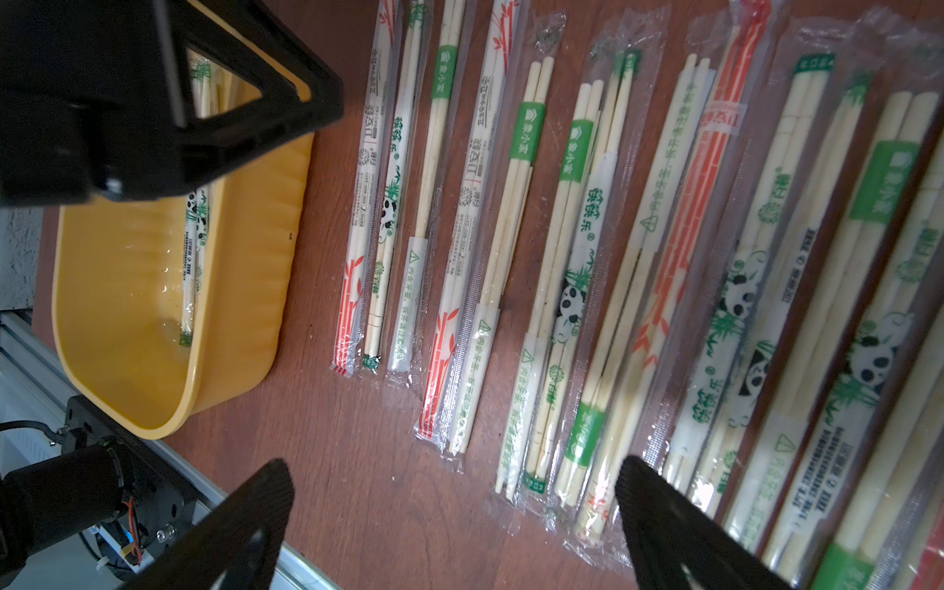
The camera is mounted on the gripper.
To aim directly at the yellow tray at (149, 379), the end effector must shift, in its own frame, down.
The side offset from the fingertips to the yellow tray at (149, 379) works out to 22.9 centimeters left.
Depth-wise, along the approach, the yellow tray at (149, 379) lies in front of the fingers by 12.5 centimeters.
